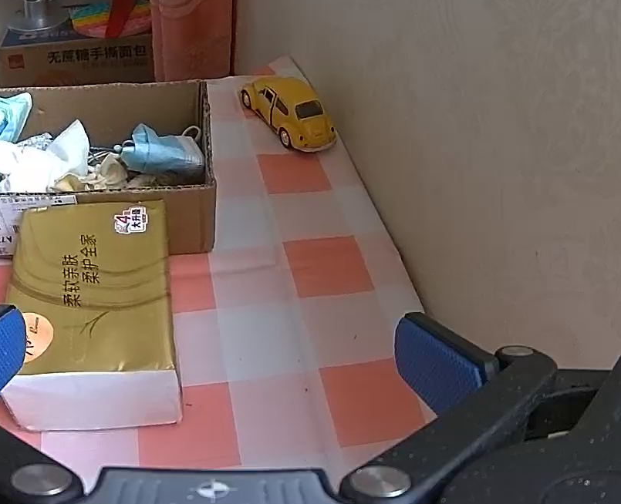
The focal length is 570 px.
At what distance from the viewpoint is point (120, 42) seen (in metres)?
1.055

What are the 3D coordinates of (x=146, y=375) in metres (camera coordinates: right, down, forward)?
(-0.079, 0.063, 0.272)

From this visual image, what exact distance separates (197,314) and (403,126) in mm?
197

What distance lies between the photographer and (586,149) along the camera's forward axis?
0.769 feet

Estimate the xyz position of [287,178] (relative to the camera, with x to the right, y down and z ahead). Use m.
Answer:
(-0.019, -0.062, 0.484)

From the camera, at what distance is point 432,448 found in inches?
2.70

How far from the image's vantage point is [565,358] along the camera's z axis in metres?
0.263

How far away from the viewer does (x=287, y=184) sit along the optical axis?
477 millimetres

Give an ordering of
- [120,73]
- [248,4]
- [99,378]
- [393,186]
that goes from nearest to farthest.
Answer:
[99,378], [393,186], [248,4], [120,73]

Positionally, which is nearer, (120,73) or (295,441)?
(295,441)

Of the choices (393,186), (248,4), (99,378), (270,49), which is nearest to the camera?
(99,378)

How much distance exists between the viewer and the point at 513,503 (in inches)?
2.23

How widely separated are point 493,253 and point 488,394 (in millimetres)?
250

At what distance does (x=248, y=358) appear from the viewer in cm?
35.2

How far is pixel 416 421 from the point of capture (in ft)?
1.084

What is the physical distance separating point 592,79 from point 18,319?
0.766 feet

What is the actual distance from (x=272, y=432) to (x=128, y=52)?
0.977 meters

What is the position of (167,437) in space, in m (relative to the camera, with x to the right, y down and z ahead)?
(-0.077, 0.106, 0.307)

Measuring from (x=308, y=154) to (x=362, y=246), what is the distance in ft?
0.400

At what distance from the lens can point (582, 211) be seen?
244 millimetres

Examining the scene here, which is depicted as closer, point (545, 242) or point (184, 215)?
point (545, 242)

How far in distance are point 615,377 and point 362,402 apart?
0.264m

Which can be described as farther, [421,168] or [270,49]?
[270,49]
